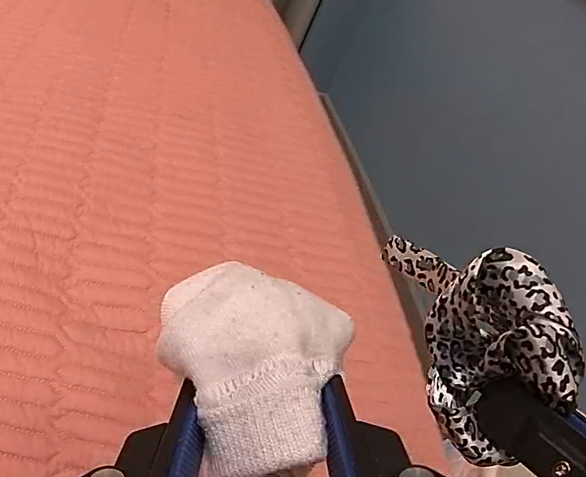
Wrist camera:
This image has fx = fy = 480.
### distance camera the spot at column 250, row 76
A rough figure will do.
0.71 meters

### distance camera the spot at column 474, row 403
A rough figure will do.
0.15 meters

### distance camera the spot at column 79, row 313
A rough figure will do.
0.32 meters

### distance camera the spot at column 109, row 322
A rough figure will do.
0.33 meters

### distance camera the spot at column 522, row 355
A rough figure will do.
0.14 meters

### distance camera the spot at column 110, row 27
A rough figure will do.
0.68 meters

